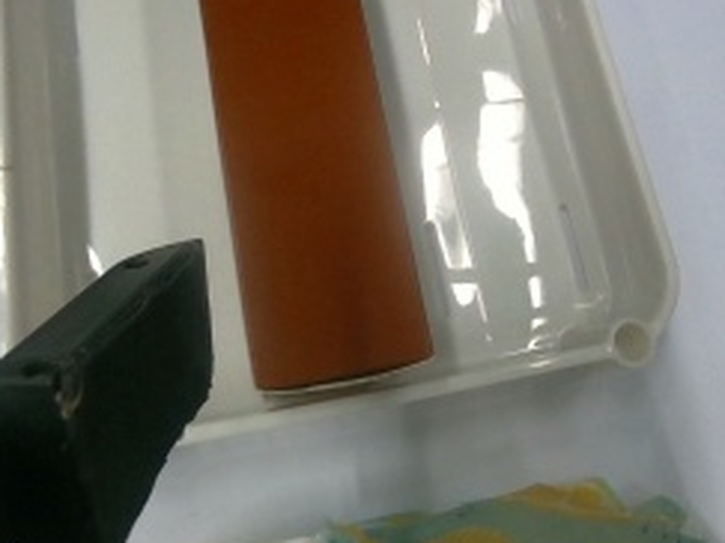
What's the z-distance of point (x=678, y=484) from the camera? 23.7 centimeters or so.
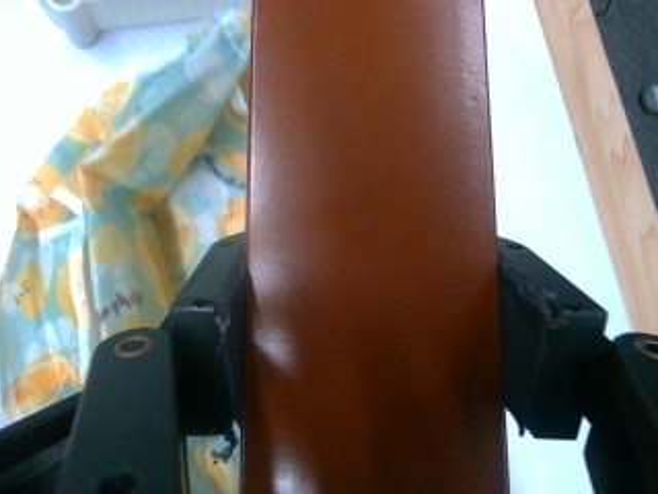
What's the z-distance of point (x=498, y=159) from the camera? 33.5 centimeters or so.
